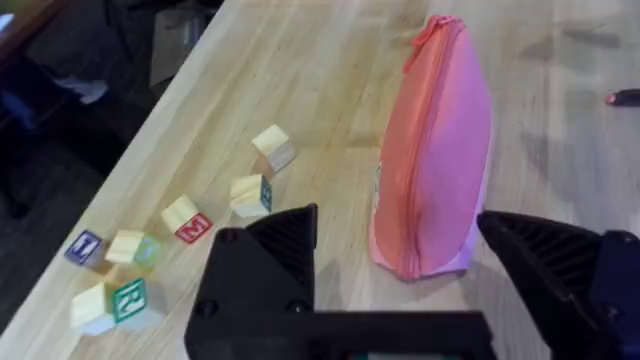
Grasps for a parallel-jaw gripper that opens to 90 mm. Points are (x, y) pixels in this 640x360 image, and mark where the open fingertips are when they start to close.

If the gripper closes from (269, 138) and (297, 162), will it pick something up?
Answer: Yes

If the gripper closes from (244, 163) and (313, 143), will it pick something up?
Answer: Yes

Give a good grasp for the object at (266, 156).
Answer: [[256, 170], [297, 138]]

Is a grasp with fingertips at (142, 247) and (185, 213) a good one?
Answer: No

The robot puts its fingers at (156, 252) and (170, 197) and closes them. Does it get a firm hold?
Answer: No

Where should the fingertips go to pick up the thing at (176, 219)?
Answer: [[170, 241], [212, 206]]

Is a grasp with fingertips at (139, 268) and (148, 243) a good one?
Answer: No

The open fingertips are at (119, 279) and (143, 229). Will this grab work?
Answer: Yes

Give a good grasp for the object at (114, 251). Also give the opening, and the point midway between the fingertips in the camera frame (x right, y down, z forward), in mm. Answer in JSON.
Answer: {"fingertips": [[128, 281], [150, 230]], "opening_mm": 51, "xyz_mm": [-172, 69, 353]}

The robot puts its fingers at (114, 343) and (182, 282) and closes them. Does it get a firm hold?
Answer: Yes

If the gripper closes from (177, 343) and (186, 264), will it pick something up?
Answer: No

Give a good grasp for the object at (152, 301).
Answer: [[110, 278], [135, 352]]

